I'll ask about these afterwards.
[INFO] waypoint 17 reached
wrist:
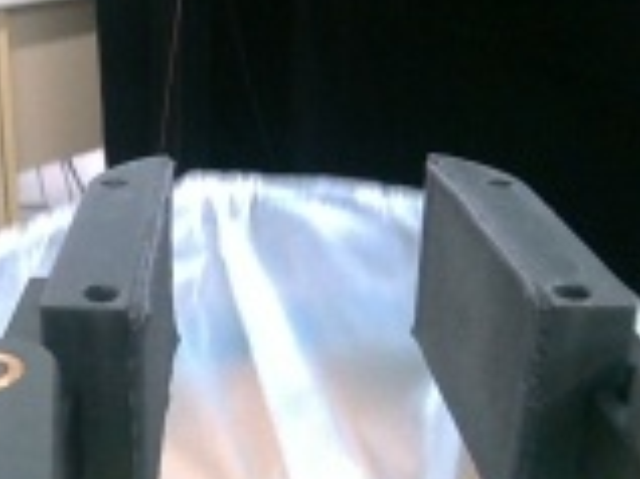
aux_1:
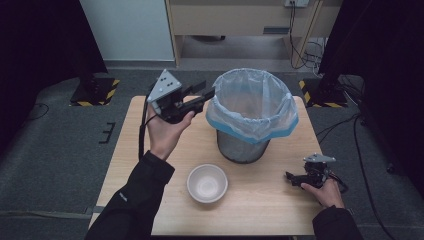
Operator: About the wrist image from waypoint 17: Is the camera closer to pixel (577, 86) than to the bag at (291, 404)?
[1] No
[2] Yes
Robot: 1
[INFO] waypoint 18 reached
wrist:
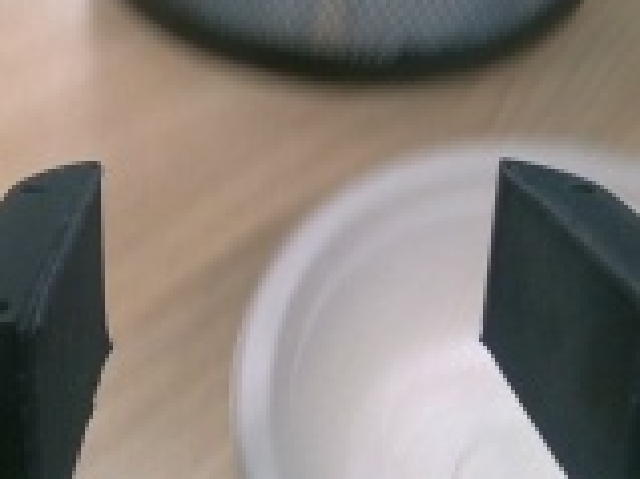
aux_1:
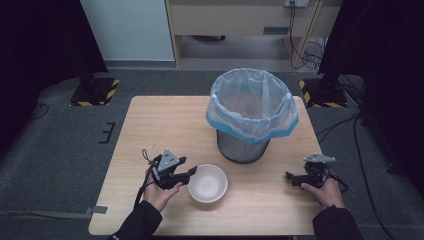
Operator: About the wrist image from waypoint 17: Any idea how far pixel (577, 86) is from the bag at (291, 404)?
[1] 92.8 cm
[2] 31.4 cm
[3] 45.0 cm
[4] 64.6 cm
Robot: 1
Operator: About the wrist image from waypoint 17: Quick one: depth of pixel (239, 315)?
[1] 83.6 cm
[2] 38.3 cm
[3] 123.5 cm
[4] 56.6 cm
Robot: 2
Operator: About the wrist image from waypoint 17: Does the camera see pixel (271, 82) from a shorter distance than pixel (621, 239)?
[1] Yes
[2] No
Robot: 2
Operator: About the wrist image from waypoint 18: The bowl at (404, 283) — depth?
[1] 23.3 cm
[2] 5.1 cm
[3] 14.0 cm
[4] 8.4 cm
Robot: 1
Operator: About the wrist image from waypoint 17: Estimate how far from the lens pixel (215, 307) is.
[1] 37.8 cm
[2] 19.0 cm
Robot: 1
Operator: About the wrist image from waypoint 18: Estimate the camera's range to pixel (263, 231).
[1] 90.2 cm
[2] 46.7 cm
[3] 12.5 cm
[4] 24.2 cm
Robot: 4
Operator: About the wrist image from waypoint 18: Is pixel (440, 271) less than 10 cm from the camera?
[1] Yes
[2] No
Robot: 2
